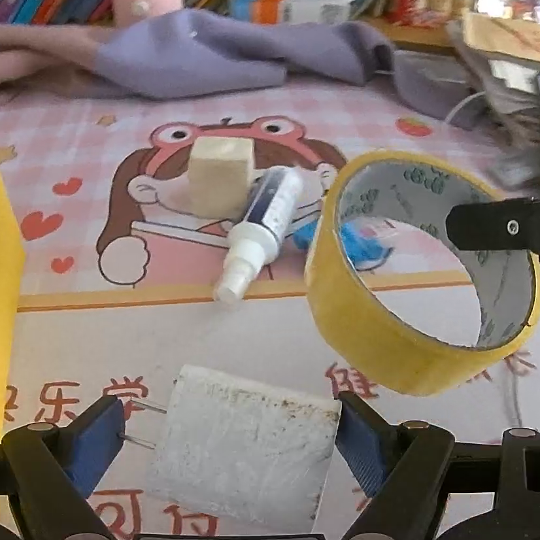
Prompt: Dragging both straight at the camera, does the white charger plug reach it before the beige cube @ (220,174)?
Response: yes

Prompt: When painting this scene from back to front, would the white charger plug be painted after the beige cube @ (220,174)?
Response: yes

